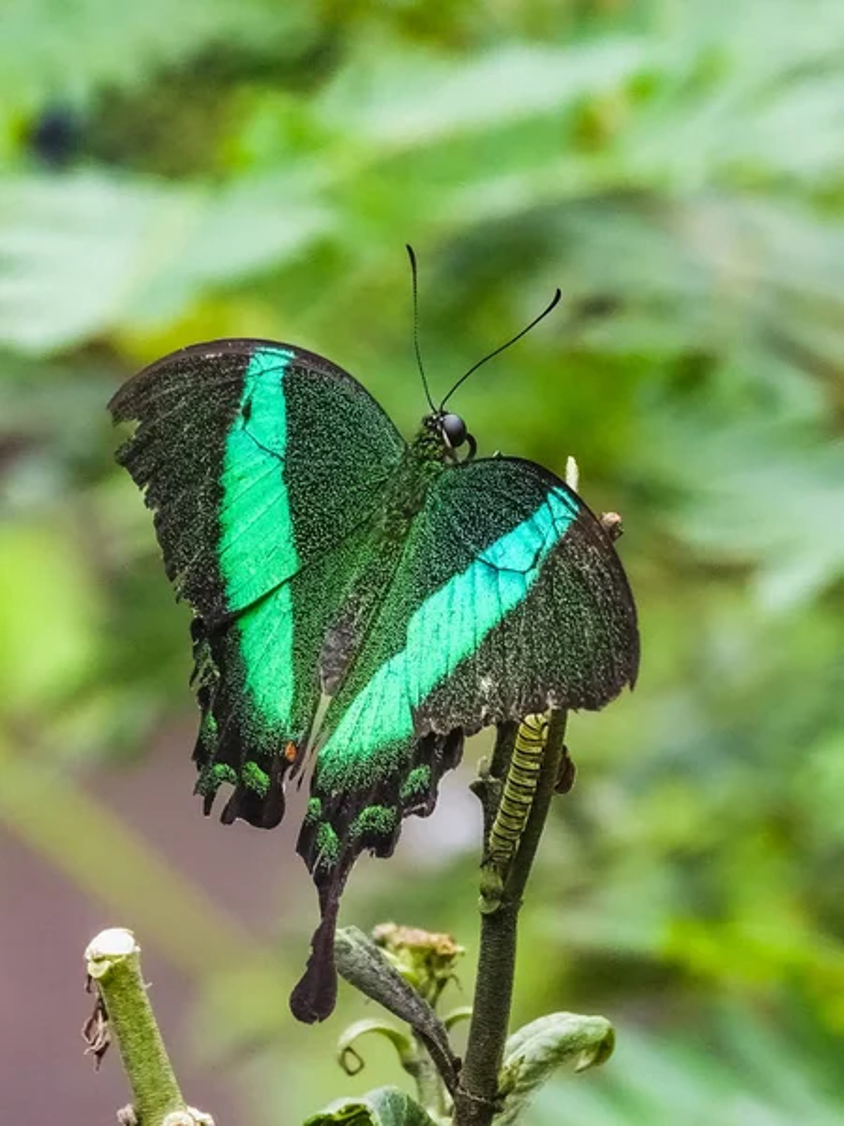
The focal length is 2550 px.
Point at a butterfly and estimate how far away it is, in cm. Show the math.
Position in the image: (357, 597)
Opposite edges: (222, 344), (452, 766)
Size in the image = sqrt((452 - 222)^2 + (766 - 344)^2) = 481 px
True size: about 5.6 cm
Depth = focal length * true size / size in the image = 2550 * 5.6 / 481 = 29.7 cm
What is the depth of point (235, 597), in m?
0.304
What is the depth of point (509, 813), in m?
0.231
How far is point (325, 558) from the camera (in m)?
0.318
